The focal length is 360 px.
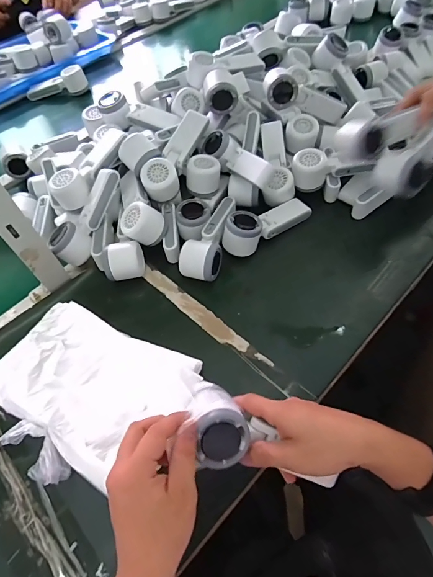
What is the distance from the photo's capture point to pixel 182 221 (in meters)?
0.593

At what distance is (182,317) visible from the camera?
0.544 metres

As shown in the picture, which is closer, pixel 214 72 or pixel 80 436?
pixel 80 436

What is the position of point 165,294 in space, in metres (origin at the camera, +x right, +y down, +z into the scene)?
(-0.081, 0.009, 0.569)

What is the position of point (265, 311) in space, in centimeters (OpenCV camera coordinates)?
(7.5, 3.5, 54.6)

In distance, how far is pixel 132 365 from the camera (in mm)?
452

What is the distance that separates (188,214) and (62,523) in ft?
1.477

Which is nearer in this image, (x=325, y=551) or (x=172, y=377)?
(x=172, y=377)

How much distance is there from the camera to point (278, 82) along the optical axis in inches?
25.40

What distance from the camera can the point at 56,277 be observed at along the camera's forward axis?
1.865ft

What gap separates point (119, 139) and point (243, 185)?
8.95 inches

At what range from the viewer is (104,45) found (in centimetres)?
109.1

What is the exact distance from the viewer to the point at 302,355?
0.494 m

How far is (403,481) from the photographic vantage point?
12.96 inches

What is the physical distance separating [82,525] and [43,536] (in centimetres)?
4.4

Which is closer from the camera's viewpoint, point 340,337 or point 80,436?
point 80,436

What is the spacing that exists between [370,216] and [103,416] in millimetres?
508

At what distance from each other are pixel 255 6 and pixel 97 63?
2.373 feet

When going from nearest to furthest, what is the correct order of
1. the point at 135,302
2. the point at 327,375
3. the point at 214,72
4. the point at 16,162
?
the point at 327,375 < the point at 135,302 < the point at 214,72 < the point at 16,162

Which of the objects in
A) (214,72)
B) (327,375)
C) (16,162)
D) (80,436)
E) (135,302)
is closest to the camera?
(80,436)

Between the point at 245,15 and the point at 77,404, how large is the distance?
1629 millimetres

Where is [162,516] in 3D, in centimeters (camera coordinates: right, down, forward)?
(-4.1, 17.6, 27.8)

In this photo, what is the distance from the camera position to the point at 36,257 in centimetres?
52.3
